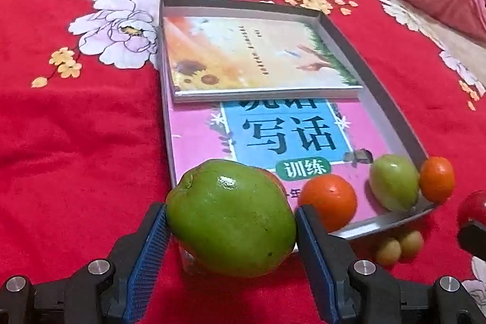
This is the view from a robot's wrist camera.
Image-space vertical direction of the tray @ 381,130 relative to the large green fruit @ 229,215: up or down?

up

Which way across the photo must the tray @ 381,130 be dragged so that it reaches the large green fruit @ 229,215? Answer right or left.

left

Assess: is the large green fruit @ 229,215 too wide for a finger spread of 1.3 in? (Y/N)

Y.

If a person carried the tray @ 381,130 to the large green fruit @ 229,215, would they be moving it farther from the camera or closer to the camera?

closer

